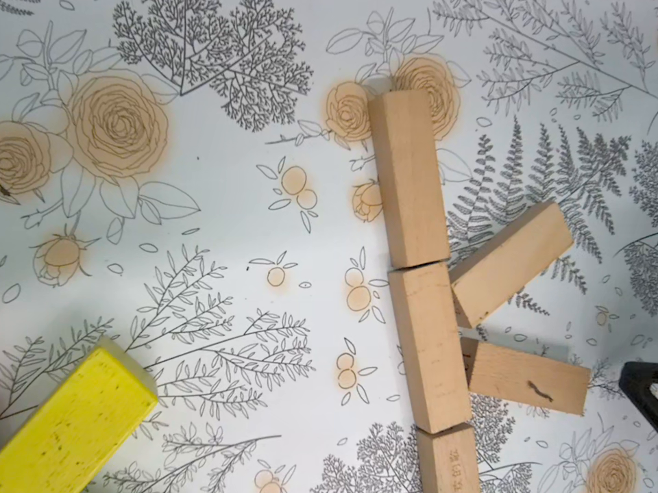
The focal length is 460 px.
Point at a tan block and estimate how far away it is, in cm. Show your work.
Location: (421, 286)
Edges: (416, 267), (445, 429)
Size in the image = sqrt((445 - 416)**2 + (429 - 267)**2) = 165 px
Real size ~ 7.6 cm
Depth = focal length * real size / size in the image = 460 * 7.6 / 165 = 21.2 cm
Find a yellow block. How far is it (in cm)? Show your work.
Location: (83, 423)
Edges: (38, 410), (102, 465)
Size in the image = sqrt((102 - 38)**2 + (465 - 410)**2) = 84 px
Real size ~ 2.8 cm
Depth = focal length * real size / size in the image = 460 * 2.8 / 84 = 15.3 cm
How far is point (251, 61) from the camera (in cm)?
20.4
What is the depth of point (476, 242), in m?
0.241
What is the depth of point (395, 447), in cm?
23.3
